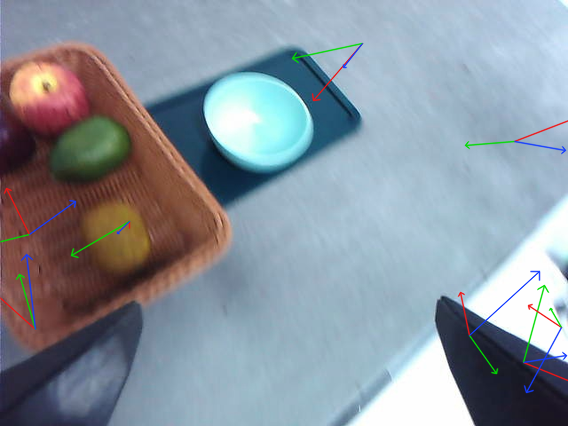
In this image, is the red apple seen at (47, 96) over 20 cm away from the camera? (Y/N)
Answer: Y
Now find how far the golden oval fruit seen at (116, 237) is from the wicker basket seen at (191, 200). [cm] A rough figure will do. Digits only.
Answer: 8
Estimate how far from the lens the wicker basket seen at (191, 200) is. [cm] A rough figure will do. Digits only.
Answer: 40
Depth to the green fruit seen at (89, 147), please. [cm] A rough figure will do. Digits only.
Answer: 39
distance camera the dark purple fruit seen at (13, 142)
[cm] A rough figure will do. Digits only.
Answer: 39
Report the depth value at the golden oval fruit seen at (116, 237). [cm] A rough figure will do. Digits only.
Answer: 36
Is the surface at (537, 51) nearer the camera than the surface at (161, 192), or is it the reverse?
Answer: surface at (161, 192)
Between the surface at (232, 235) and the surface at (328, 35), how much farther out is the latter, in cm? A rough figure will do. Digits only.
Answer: 18
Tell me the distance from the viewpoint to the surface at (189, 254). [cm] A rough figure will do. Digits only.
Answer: 41
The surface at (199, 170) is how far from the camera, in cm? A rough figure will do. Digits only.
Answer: 47
